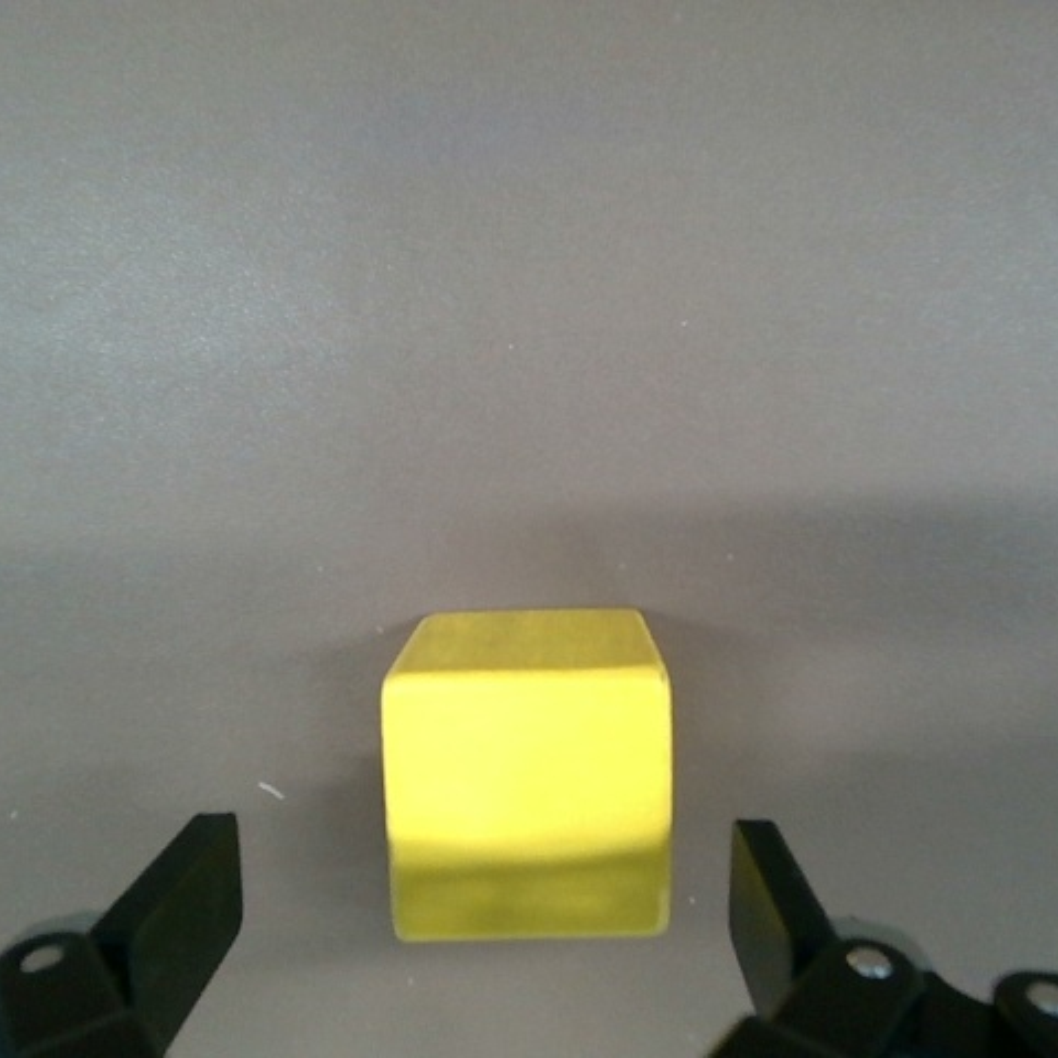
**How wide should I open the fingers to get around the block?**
It measures about 0.048 meters.

